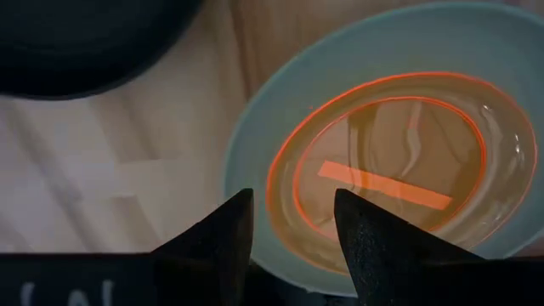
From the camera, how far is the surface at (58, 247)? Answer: about 22.8 cm
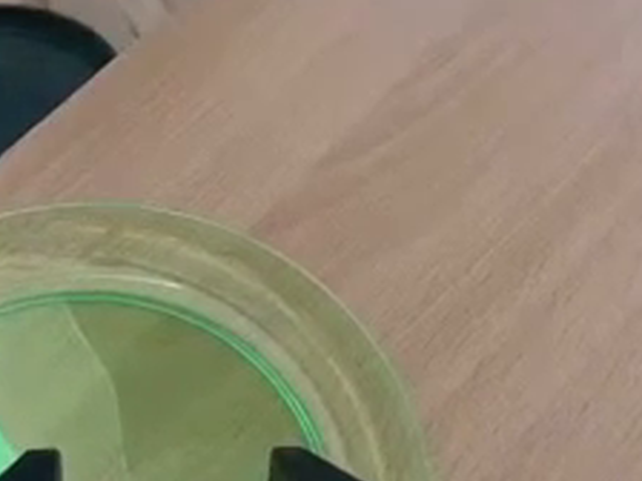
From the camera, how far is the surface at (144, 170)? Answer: about 26.3 cm
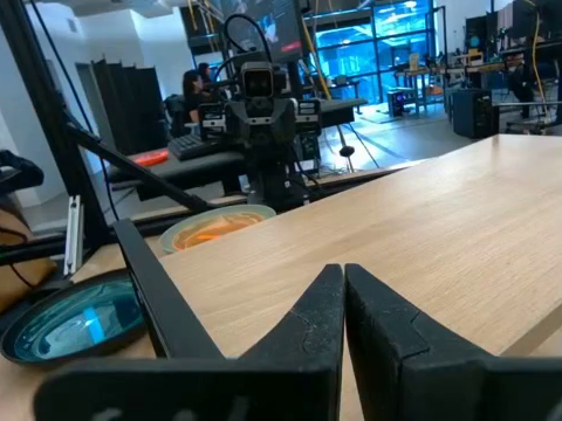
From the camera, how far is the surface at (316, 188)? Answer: about 80.7 cm
